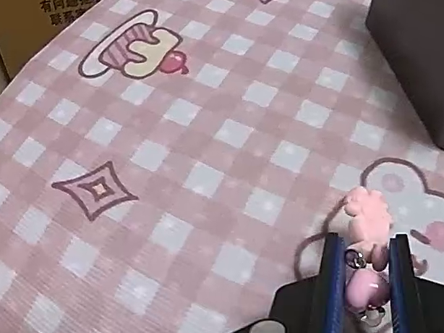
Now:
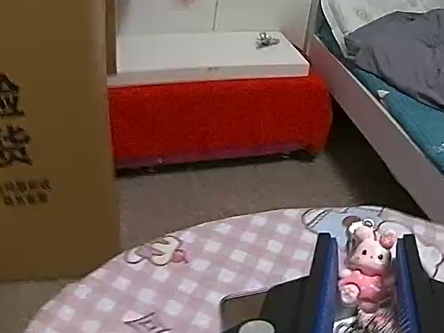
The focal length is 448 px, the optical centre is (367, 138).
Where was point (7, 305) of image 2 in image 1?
hidden
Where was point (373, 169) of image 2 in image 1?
hidden
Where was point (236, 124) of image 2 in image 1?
out of view
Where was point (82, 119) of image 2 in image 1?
out of view
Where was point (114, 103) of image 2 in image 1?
out of view
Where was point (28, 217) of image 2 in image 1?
hidden
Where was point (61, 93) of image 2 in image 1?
out of view
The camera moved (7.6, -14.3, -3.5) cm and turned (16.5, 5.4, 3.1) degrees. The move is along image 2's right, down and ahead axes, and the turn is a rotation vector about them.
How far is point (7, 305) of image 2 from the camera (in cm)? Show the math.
In image 1: hidden, so can't triangulate
Depth by eye ≈ 82.3 cm
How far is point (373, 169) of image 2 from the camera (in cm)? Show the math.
In image 1: hidden, so can't triangulate
Depth by eye ≈ 171.3 cm
